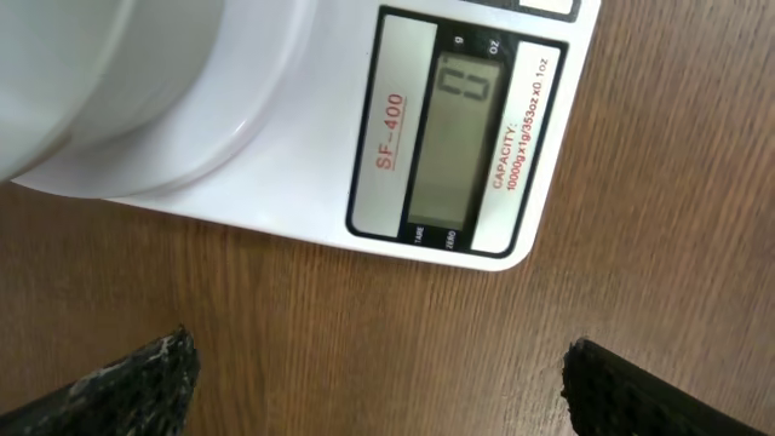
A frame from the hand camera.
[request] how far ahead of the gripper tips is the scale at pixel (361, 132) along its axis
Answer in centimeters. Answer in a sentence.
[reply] The approach depth from the fingertips to the scale at pixel (361, 132) is about 4.8 cm.
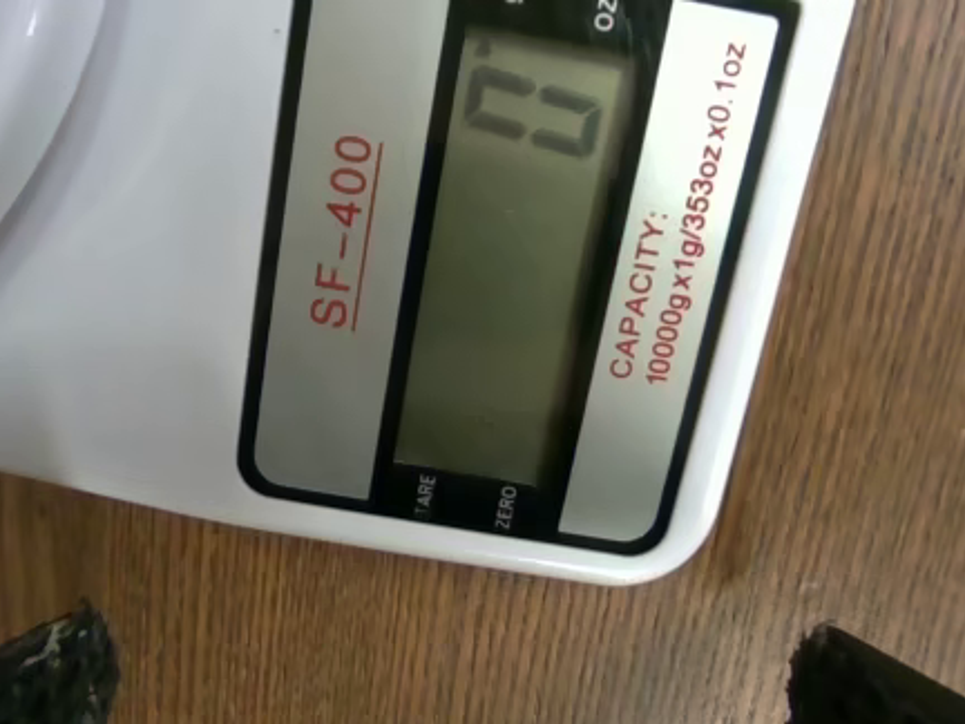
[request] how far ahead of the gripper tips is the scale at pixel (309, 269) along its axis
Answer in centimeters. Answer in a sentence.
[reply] The approach depth from the fingertips to the scale at pixel (309, 269) is about 1.4 cm.
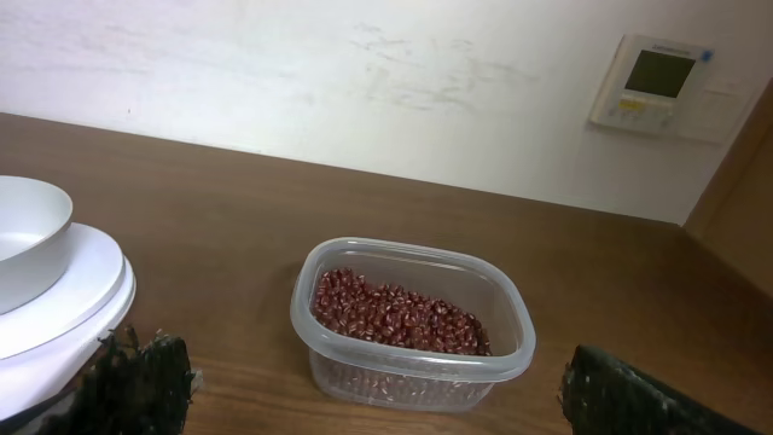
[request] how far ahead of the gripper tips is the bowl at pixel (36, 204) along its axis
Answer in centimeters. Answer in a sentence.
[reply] The approach depth from the fingertips to the bowl at pixel (36, 204) is about 19.1 cm.
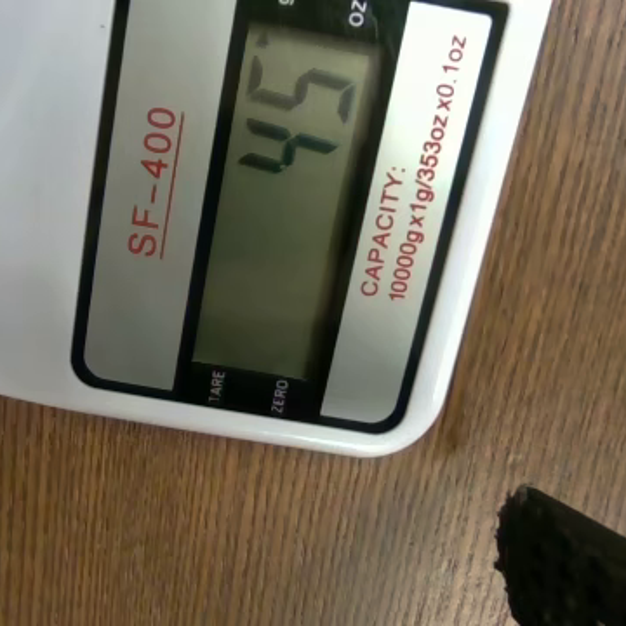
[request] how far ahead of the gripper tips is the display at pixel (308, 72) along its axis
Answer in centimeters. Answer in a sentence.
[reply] The approach depth from the fingertips to the display at pixel (308, 72) is about 2.0 cm.
